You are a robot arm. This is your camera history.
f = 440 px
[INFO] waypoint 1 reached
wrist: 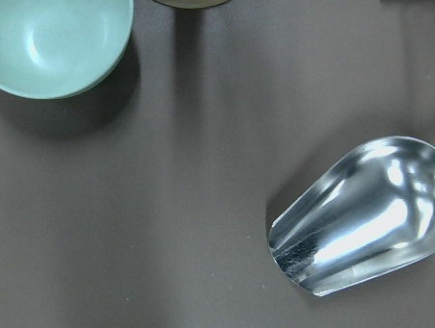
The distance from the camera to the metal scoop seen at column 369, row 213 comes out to 355 millimetres.
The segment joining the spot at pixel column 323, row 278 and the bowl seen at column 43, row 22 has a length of 313 millimetres.
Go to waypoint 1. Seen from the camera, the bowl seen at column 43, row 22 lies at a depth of 371 millimetres.
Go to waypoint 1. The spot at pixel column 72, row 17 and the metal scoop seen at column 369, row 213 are 292 millimetres apart.
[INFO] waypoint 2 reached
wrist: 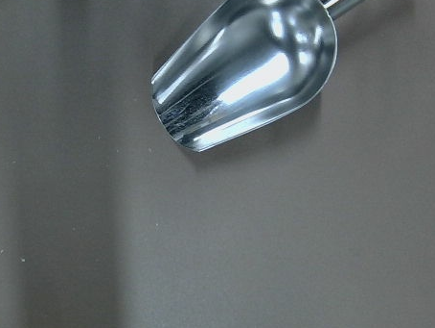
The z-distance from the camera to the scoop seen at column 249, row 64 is 350 millimetres.
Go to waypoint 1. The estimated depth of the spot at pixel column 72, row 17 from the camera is 374 millimetres.
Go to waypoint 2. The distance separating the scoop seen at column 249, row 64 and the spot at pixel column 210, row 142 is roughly 67 millimetres.
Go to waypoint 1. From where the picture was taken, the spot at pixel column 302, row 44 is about 387 millimetres away.
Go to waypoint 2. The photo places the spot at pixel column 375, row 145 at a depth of 381 millimetres.
